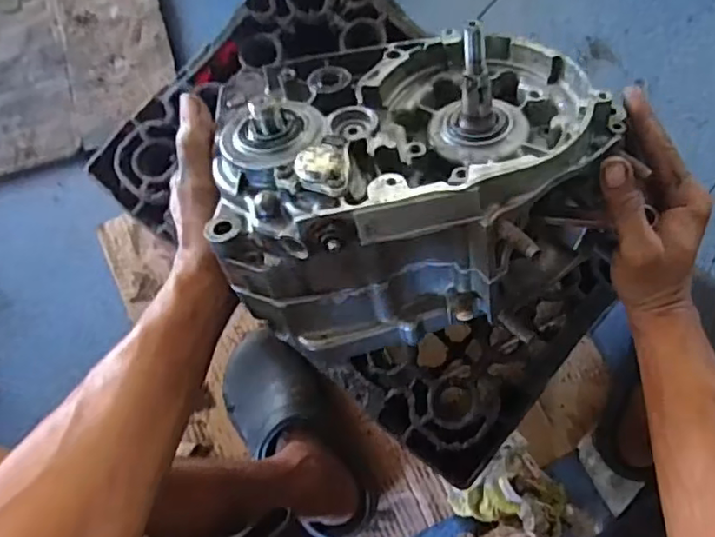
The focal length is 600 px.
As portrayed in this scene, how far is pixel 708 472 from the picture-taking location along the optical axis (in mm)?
321

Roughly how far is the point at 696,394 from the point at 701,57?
1.969ft

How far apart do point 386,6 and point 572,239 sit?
11.60 inches

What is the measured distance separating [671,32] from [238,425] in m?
0.758

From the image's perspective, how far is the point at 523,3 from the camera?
815mm

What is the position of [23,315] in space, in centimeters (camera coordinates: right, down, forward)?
(-41.7, 6.3, 89.2)

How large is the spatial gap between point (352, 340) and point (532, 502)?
1.238 feet

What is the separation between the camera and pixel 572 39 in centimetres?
79.7

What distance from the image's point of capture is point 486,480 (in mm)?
672

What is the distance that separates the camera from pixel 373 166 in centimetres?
35.8

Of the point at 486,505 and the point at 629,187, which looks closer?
the point at 629,187

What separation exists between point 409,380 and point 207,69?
346mm

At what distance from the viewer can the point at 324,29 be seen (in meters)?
0.573

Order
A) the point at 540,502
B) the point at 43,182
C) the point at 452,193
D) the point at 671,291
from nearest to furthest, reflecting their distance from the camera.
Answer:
1. the point at 452,193
2. the point at 671,291
3. the point at 540,502
4. the point at 43,182

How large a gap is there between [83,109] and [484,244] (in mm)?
745

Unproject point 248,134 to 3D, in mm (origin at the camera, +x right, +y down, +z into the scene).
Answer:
(-60, -80, 385)

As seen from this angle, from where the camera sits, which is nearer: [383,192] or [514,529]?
[383,192]

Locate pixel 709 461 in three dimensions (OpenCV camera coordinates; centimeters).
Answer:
(21.0, 11.6, 32.2)

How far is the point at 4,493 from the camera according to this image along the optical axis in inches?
13.06

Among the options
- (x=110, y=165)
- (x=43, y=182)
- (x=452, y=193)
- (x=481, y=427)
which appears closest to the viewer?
(x=452, y=193)

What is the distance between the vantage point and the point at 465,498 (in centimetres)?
67.9

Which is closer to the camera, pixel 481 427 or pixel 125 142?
pixel 481 427

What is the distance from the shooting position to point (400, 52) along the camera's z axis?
0.414m
